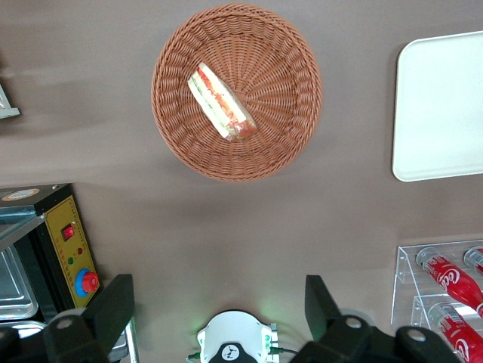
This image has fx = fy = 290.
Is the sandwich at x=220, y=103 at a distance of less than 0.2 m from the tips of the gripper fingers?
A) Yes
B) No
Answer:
B) No
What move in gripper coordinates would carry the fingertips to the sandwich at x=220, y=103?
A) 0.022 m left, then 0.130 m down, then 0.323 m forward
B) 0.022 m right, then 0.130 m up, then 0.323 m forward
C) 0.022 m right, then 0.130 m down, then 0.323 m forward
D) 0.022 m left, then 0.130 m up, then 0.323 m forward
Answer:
D) 0.022 m left, then 0.130 m up, then 0.323 m forward
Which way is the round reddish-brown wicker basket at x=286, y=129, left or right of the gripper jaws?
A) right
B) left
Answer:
A) right
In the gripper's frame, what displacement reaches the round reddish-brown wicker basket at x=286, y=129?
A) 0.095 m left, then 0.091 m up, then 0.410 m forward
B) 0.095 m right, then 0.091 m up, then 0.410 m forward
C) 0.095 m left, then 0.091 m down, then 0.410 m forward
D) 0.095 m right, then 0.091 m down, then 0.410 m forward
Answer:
B) 0.095 m right, then 0.091 m up, then 0.410 m forward
